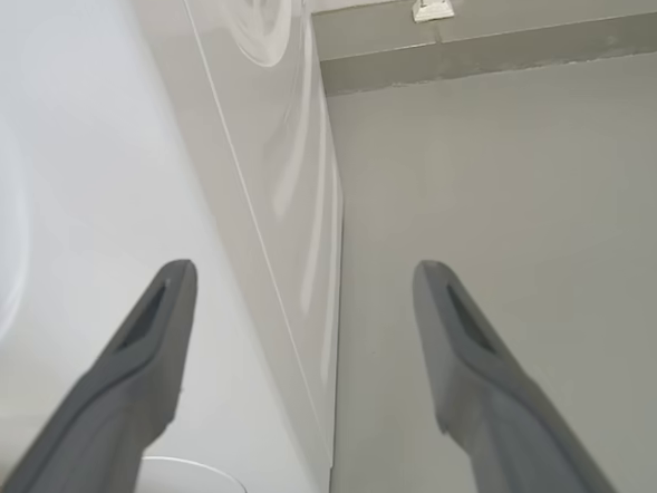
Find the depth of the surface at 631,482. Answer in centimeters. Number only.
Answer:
45.0
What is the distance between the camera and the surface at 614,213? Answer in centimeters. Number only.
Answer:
65.8
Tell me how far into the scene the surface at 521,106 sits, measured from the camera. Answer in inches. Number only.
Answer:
33.0
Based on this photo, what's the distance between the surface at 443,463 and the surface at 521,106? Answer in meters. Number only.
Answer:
0.567
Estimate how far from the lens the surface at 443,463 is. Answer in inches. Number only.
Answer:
19.1
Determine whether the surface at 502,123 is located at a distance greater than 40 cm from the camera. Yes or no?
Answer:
yes
